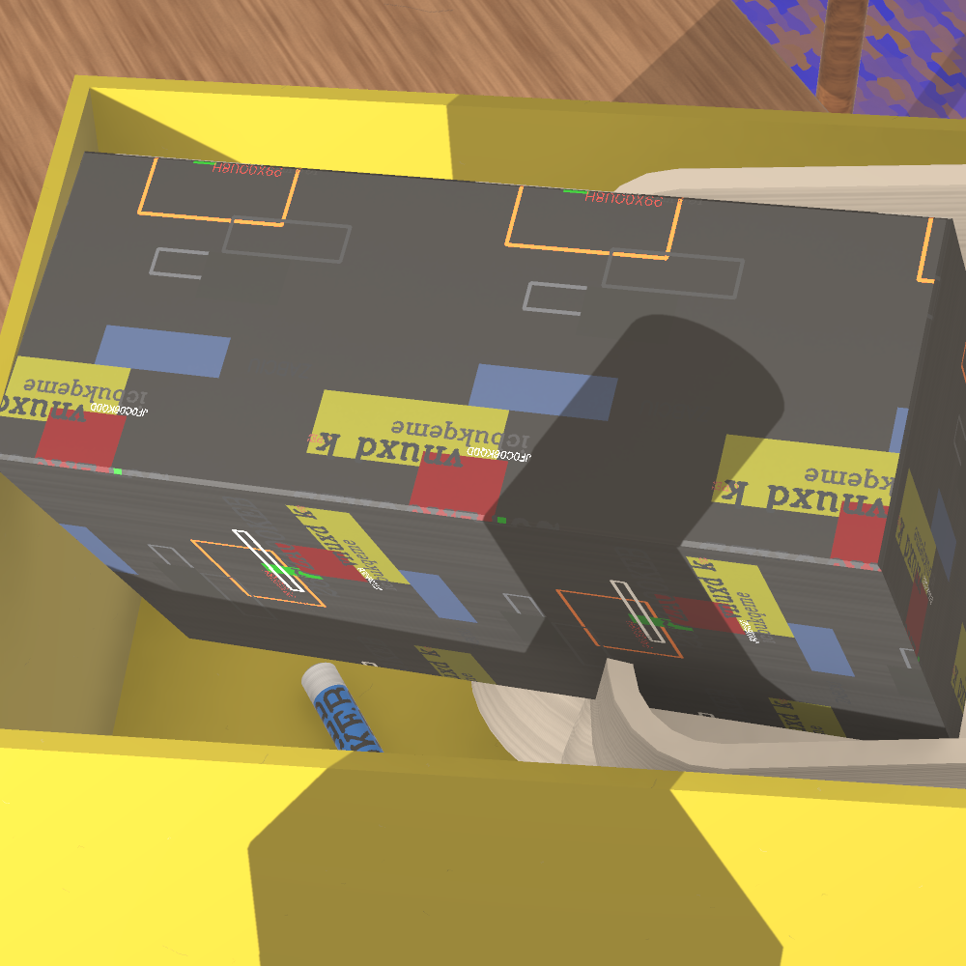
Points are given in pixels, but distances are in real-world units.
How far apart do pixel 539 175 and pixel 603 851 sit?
197 mm

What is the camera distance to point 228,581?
0.523m

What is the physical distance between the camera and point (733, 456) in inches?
17.27

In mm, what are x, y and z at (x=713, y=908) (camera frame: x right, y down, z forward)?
(46, 84, 505)

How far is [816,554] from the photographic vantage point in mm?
427

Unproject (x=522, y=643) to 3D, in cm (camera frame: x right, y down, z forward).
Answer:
(0.8, 3.2, 51.4)

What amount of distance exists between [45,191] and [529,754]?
18.5 centimetres

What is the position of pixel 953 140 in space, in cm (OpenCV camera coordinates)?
(11.2, -8.1, 60.7)

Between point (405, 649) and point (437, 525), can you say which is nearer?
point (437, 525)

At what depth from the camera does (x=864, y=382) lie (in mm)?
437

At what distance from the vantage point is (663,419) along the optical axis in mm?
445

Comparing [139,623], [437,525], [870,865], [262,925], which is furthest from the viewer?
[139,623]

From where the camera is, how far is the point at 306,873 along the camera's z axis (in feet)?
1.661

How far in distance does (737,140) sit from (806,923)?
20.0 centimetres

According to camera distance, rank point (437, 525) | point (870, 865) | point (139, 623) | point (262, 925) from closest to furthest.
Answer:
point (437, 525) → point (870, 865) → point (262, 925) → point (139, 623)

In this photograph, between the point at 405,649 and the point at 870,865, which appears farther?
the point at 405,649

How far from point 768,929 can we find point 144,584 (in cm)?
14.9

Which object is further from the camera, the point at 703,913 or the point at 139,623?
the point at 139,623

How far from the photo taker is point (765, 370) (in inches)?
17.46

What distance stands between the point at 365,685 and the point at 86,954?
181mm

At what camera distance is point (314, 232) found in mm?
482

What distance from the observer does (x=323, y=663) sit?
69.5cm
